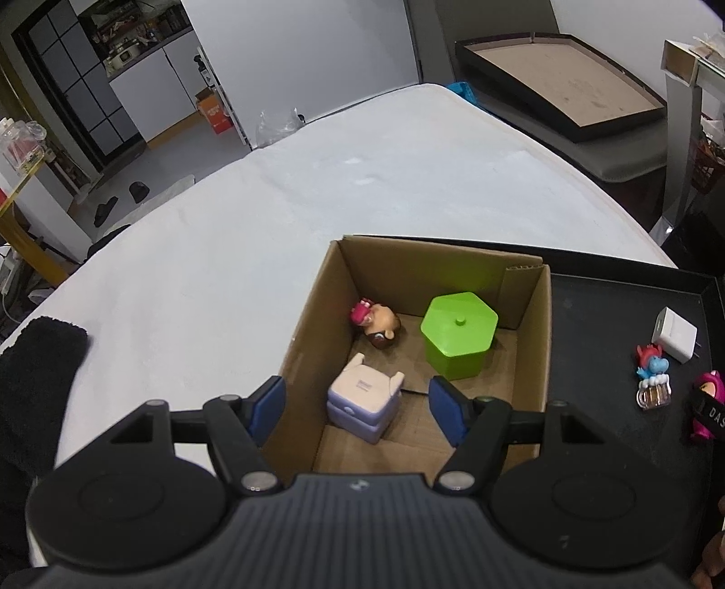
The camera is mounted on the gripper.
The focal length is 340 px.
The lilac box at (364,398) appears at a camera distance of 9 inches.
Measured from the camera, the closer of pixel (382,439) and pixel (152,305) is pixel (382,439).
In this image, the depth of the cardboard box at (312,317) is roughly 9 inches.
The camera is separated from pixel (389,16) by 43 inches.
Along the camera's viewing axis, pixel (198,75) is 71 inches out.
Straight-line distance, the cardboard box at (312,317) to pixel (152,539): 7 inches.
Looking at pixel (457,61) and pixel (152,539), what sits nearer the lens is pixel (152,539).
